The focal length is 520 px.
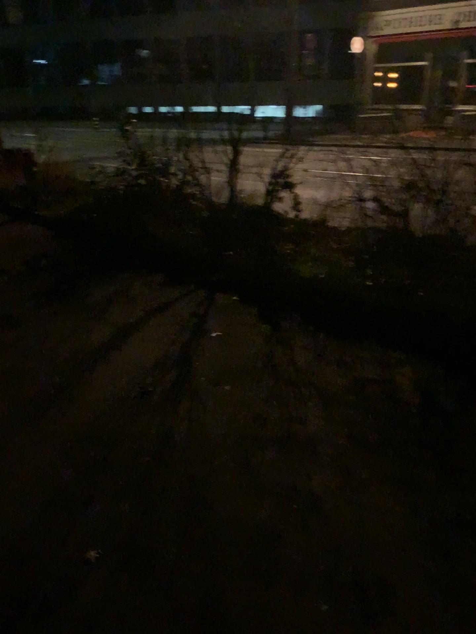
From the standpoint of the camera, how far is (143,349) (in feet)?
10.9

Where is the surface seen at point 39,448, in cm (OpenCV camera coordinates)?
(-89, 62, 237)

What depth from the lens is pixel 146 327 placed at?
367 cm

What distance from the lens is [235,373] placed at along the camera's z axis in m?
2.98

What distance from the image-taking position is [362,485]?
6.80 feet

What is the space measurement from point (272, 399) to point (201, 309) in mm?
1406

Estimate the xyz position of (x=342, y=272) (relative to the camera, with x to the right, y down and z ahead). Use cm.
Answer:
(77, -28, 385)

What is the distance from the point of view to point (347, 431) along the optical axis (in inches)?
95.4

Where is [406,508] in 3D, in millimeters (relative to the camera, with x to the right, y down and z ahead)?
(632, 737, 1954)

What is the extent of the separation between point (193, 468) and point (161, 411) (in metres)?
0.50

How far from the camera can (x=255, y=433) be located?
243 cm

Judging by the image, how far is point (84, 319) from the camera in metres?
3.85

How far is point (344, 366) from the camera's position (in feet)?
9.92

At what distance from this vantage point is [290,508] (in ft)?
6.45
